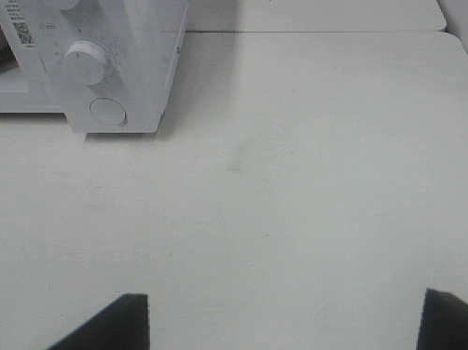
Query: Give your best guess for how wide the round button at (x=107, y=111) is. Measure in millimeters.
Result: About 36 millimeters
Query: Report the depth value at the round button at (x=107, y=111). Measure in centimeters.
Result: About 48.9 centimeters
